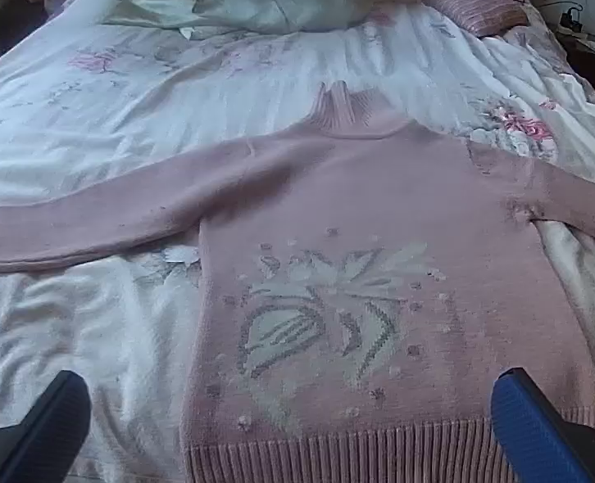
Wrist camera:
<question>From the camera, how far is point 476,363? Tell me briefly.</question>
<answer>Somewhere near 490 mm.</answer>
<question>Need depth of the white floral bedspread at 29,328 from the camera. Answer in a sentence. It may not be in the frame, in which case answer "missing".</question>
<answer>The white floral bedspread at 29,328 sits about 454 mm away.</answer>
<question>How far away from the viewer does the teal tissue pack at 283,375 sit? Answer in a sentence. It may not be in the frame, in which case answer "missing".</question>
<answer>missing</answer>
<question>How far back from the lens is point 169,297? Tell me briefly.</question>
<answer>Estimated at 518 mm.</answer>
